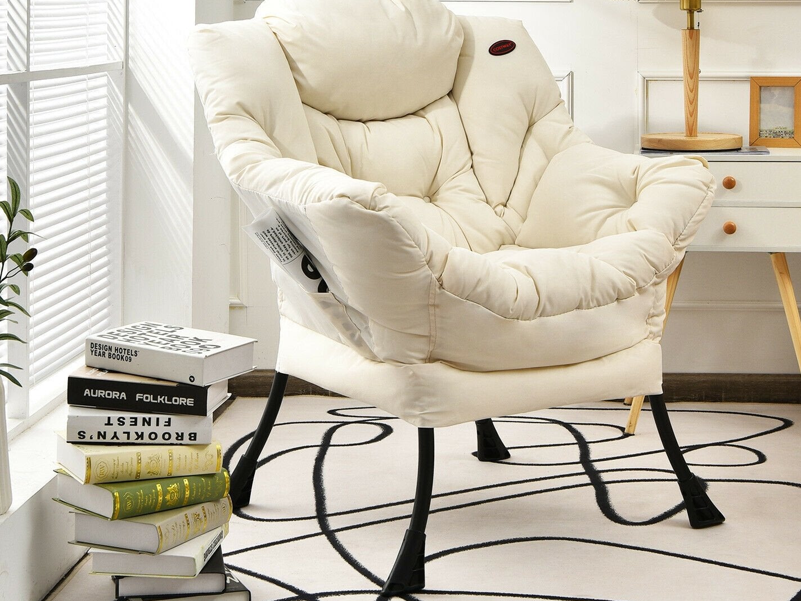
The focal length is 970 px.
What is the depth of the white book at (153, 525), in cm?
147.5
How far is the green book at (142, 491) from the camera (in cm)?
148.4
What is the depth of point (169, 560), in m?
1.477
